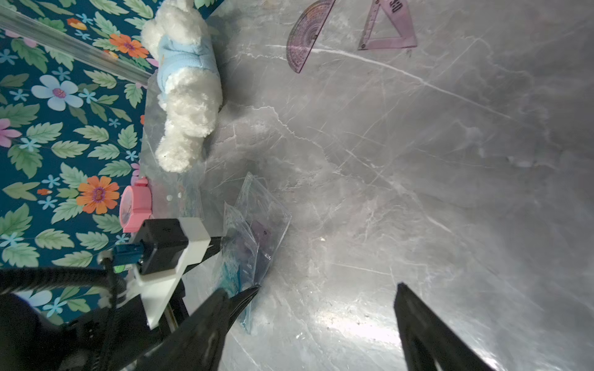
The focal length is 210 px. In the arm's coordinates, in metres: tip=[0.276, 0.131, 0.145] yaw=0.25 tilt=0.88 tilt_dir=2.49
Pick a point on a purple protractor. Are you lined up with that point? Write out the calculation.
Purple protractor: at (306, 30)
Going straight down, the gripper lands at: (391, 259)
Offset right in the image: about -0.097 m
Offset up in the image: about 0.290 m
Image right, in the arm's axes = (cos(yaw), sin(yaw)) = (cos(0.25), sin(0.25)) = (0.969, 0.247)
Image up, in the arm's axes = (-sin(yaw), cos(yaw)) = (-0.247, 0.969)
Move = offset right * image right + offset up * image up = -0.097 * (0.969, 0.247) + 0.290 * (-0.247, 0.969) = (-0.166, 0.257) m
New position = tip + move = (0.276, 0.131) + (-0.166, 0.257) = (0.110, 0.388) m
Length of the move = sqrt((-0.166)^2 + 0.257^2) = 0.306 m
Lined up (within 0.02 m)? 0.306 >= 0.02, so no
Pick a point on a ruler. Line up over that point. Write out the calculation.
Ruler: at (397, 43)
Going straight down, the gripper lands at: (391, 259)
Offset right in the image: about 0.021 m
Offset up in the image: about 0.211 m
Image right, in the arm's axes = (cos(yaw), sin(yaw)) = (cos(0.25), sin(0.25)) = (0.969, 0.247)
Image up, in the arm's axes = (-sin(yaw), cos(yaw)) = (-0.247, 0.969)
Move = offset right * image right + offset up * image up = 0.021 * (0.969, 0.247) + 0.211 * (-0.247, 0.969) = (-0.032, 0.210) m
New position = tip + move = (0.276, 0.131) + (-0.032, 0.210) = (0.244, 0.341) m
Length of the move = sqrt((-0.032)^2 + 0.210^2) = 0.212 m
Already lined up (within 0.02 m)? 0.212 >= 0.02, so no
